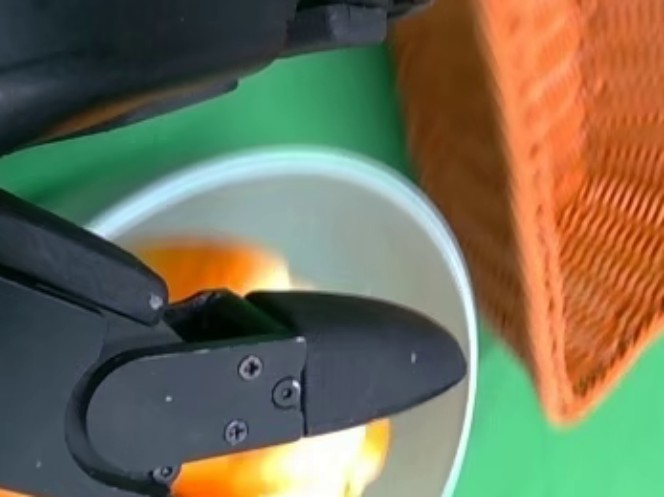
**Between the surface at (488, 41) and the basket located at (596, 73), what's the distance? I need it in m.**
0.195 meters

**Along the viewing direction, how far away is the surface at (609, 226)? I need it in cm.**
43.7 centimeters

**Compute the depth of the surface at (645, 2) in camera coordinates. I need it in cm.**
39.2 centimeters

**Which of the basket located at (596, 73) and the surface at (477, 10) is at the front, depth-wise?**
the surface at (477, 10)

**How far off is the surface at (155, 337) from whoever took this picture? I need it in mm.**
103 millimeters

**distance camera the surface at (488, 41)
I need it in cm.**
25.1 centimeters

